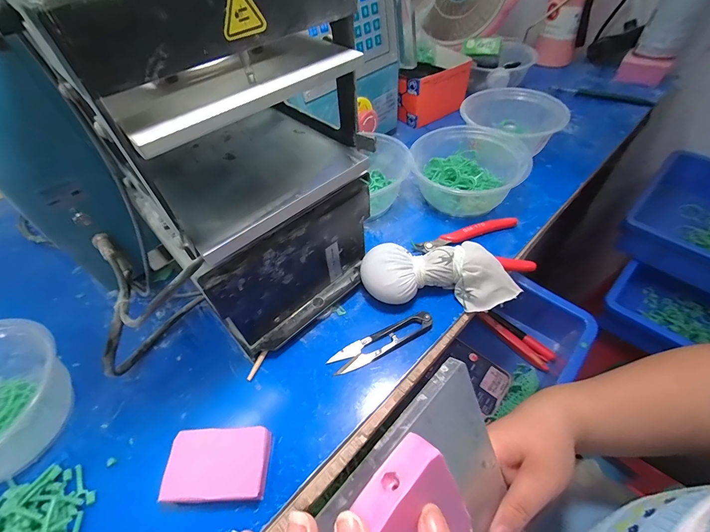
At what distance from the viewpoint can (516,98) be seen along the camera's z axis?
477mm

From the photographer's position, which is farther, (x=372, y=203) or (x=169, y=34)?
(x=372, y=203)

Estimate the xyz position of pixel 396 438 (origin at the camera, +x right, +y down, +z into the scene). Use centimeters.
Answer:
(1.9, 7.7, 14.5)

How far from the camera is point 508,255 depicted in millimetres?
360

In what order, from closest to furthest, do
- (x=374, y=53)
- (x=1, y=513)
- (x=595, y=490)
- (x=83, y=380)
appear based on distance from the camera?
(x=1, y=513)
(x=83, y=380)
(x=595, y=490)
(x=374, y=53)

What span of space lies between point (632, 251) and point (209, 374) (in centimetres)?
67.7

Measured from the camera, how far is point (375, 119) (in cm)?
44.2

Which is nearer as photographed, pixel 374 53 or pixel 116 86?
pixel 116 86

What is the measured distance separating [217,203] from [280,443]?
19.0 cm

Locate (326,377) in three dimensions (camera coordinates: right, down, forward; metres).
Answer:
(-0.025, 0.100, 0.287)

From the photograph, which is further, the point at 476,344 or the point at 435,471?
the point at 476,344

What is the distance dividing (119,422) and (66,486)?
0.049m

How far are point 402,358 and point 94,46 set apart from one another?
0.901ft

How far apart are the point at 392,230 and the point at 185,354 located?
0.261 metres

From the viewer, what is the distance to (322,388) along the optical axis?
0.923ft

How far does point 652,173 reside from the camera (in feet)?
2.392

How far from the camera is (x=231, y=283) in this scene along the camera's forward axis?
0.755 ft

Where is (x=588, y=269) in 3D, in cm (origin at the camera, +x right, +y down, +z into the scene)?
(68.9, 1.0, 95.3)

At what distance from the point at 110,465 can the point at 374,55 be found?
512 millimetres

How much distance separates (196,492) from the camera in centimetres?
22.5

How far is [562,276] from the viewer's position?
100.1 centimetres

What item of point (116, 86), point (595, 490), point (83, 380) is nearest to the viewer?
point (116, 86)

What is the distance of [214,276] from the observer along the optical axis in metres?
0.222
